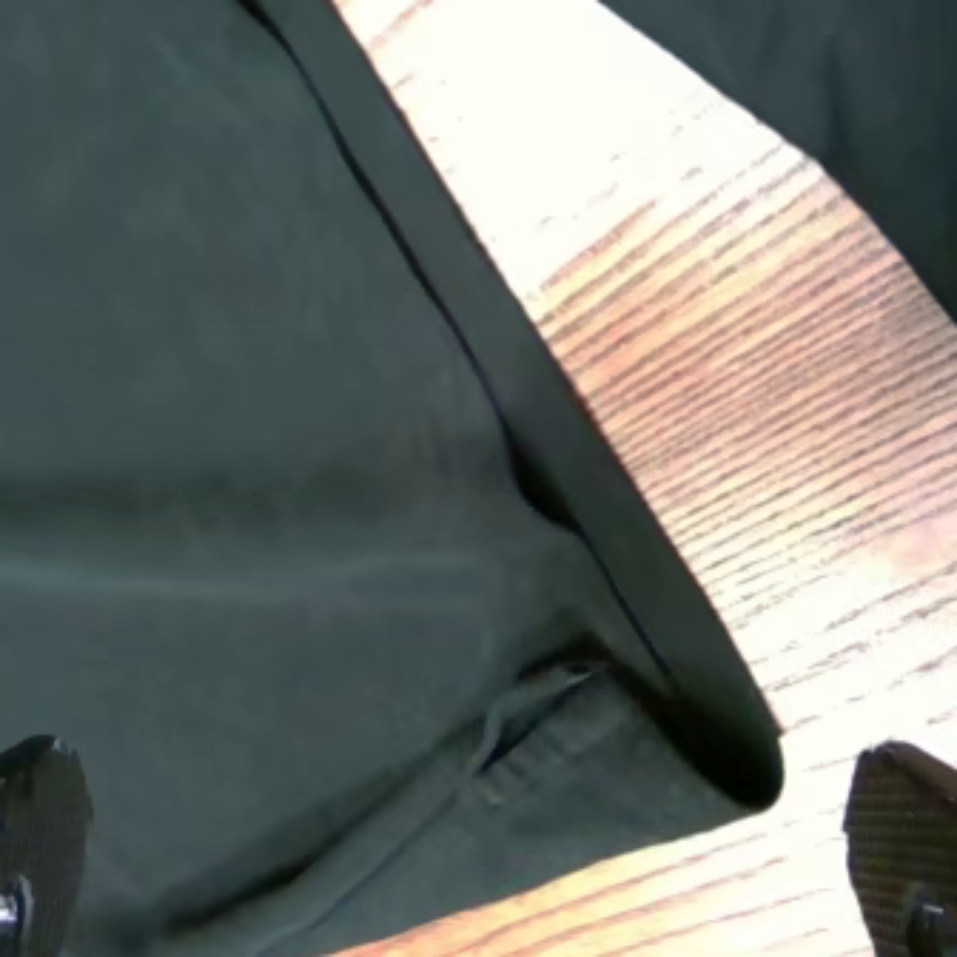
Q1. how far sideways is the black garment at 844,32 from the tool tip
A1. Best guess: 0.057 m to the right.

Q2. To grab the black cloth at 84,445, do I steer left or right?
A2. Left, as far as I can tell.

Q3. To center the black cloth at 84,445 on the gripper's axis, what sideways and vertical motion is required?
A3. You'd move 0.097 m to the left and 0.024 m down.

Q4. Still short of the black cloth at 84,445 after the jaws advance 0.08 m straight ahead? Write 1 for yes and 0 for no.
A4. 1

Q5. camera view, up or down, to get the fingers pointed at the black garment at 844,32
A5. Shift up.

